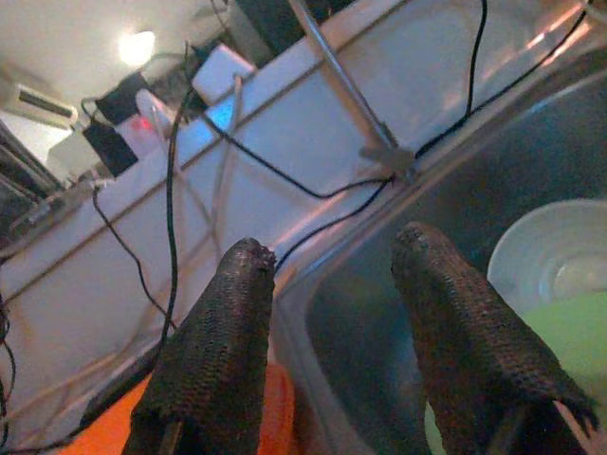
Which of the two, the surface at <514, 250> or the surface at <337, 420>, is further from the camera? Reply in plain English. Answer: The surface at <514, 250> is the farther one.
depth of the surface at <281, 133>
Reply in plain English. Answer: The surface at <281, 133> sits about 521 mm away.
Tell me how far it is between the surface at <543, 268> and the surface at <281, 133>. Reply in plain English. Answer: approx 354 mm
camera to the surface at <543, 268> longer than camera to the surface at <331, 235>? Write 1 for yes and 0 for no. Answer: 0
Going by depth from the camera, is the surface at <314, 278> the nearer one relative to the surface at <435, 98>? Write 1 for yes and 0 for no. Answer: 1
